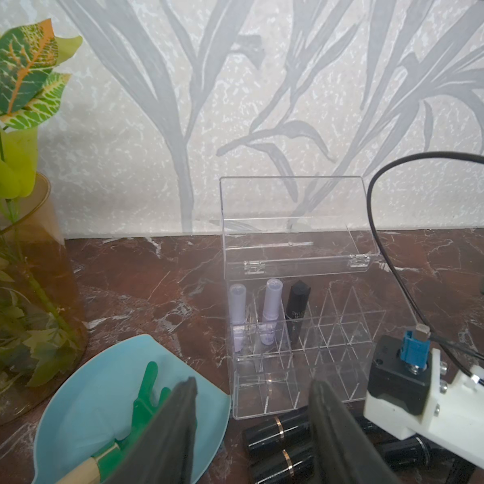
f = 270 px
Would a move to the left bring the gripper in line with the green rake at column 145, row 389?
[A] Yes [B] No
A
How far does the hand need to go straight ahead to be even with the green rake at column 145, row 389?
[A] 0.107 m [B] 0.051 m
A
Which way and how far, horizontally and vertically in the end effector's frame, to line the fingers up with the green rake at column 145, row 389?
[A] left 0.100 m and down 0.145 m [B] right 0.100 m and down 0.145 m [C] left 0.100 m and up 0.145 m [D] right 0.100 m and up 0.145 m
A
